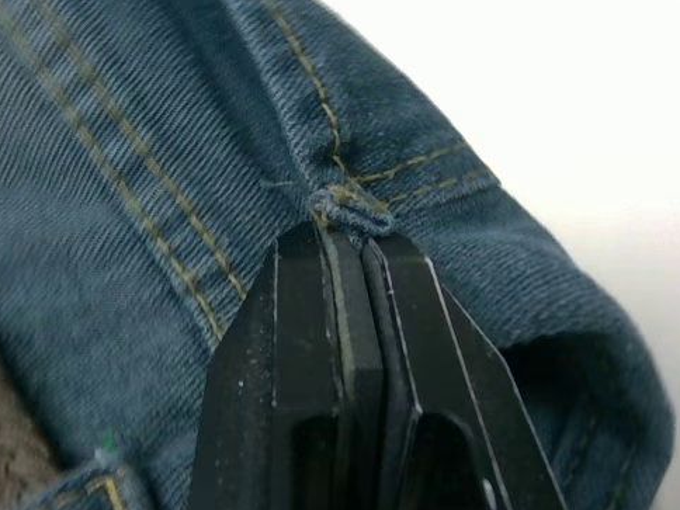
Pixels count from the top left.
The estimated depth of the denim shorts @ (108, 96) from the camera is 4 in.
Measured from the camera, pixel (298, 267) is 3 in away.
The distance from the camera to pixel (214, 319) comes out to 4 in.
Seen from the camera, pixel (351, 245) lies at a depth of 3 in.
Going straight from the denim shorts @ (108, 96) to pixel (576, 371) covers 4 in.
